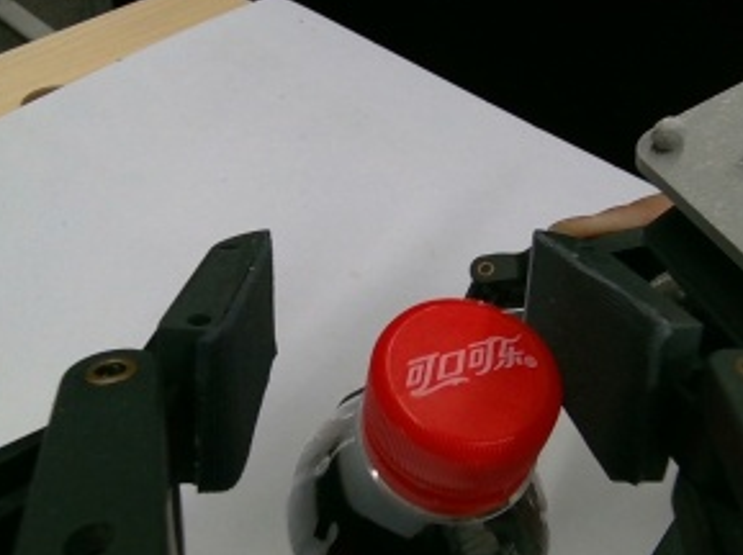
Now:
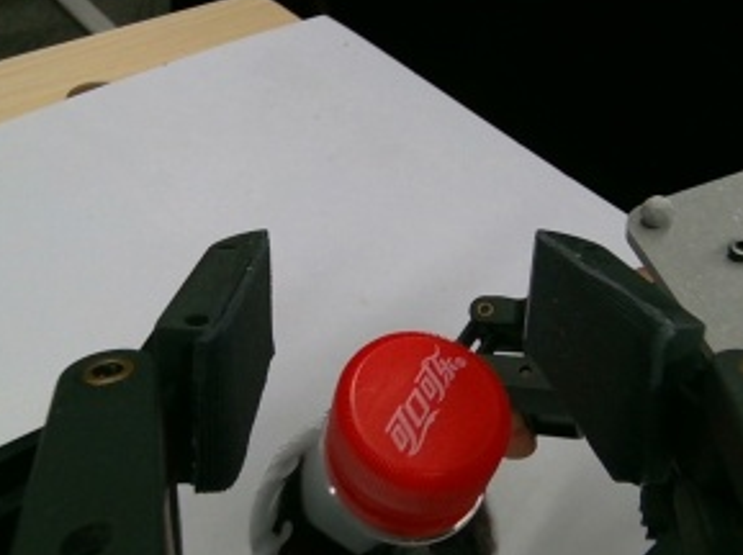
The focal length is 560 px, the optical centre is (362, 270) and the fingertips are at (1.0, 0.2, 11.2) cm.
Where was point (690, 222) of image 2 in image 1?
[703, 139]
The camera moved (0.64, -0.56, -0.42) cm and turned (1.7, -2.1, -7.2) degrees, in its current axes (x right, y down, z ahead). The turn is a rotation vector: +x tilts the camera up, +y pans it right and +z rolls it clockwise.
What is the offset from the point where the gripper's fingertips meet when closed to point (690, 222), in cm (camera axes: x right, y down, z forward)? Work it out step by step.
Same point in image 1: (703, 139)
Lens distortion: small
Without the rotation = (703, 139) rotated by (-1.7, 2.1, 7.2) degrees = (743, 199)
Shift in x = 743 − 690 = 53 px
Pixels from centre = 743 − 362 = 381 px
Depth = (focal length × move right − pixels from centre × move ahead) ÷ shift = (560 × 0.64 − 381 × (-0.42)) ÷ 53 = (358.4 − (-160.02)) ÷ 53 = 518.42 ÷ 53 = 9.8 cm
Right of the camera = (x − centre x) × depth ÷ focal length = (690 − 362) × 9.8 ÷ 560 = 5.7 cm
Down from the camera = (y − centre y) × depth ÷ focal length = (222 − 270) × 9.8 ÷ 560 = -0.8 cm
From the fingertips = (right, down, depth) − fingertips = (5.7, -0.8, 9.8) − (1.0, 0.2, 11.2) = (4.7, -1.0, -1.4) cm
Between the fingers? maybe
